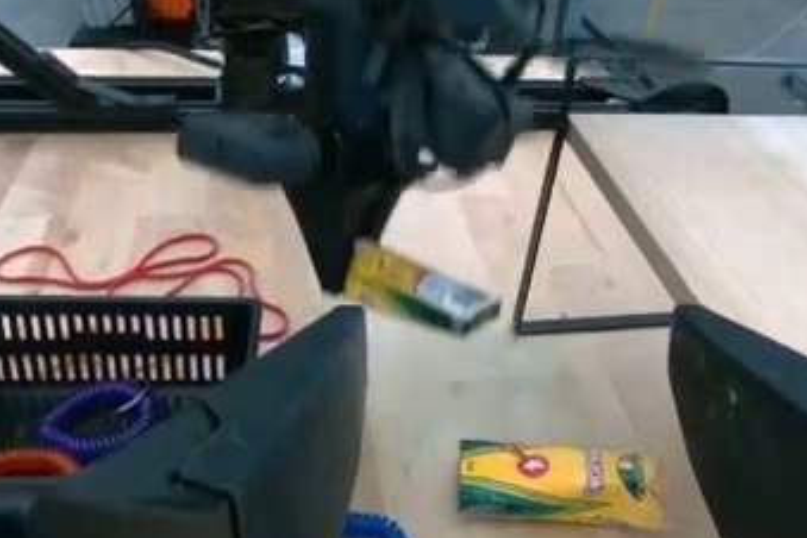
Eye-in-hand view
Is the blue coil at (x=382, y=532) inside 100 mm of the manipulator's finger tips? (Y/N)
N
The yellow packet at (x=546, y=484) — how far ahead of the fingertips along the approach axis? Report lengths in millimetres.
Approx. 189 mm.
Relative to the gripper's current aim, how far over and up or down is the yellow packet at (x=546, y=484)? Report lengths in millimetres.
Just 37 mm right and 189 mm down.
